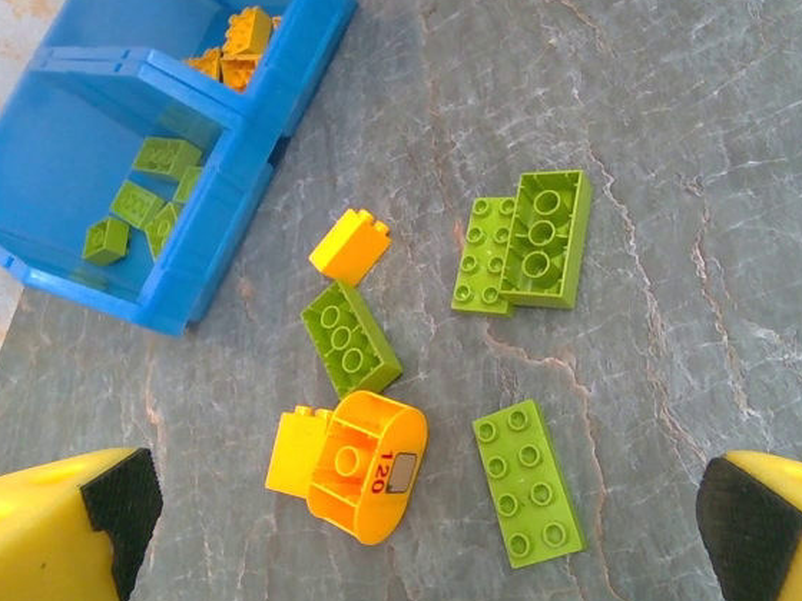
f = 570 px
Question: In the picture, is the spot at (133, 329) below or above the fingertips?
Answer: above

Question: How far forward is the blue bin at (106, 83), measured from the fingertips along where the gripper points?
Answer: 34.2 cm

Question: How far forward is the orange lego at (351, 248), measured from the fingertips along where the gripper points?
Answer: 22.5 cm

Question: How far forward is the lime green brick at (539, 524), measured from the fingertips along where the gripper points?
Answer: 9.4 cm

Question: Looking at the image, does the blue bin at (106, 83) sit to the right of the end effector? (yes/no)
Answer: no

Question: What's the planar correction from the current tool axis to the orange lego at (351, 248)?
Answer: left 4.5 cm, down 5.9 cm

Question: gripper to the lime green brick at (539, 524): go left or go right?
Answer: right

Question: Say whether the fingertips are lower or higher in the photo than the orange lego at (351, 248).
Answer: lower

